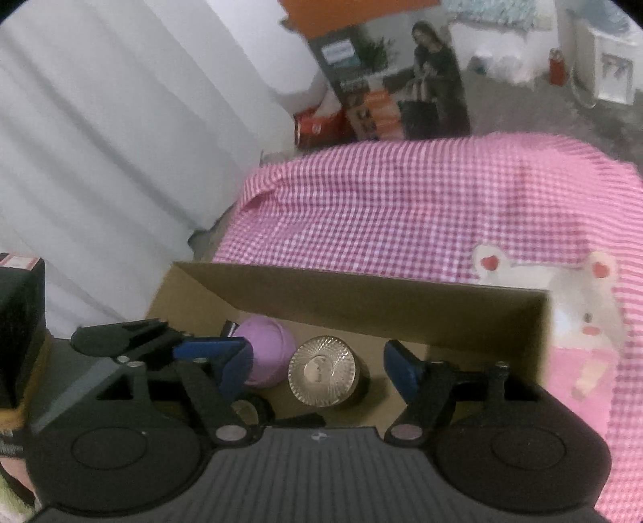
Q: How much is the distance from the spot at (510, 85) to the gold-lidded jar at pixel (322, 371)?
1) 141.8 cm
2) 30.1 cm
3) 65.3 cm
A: 1)
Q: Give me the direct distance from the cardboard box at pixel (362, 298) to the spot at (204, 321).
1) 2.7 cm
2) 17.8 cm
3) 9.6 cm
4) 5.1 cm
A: 2)
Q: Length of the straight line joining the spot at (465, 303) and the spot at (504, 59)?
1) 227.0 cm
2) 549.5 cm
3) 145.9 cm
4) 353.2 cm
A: 3)
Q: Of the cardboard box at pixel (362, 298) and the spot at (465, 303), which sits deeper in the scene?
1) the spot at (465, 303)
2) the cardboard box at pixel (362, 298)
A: 2)
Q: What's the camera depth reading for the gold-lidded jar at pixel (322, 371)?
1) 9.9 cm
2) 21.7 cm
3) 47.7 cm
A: 2)
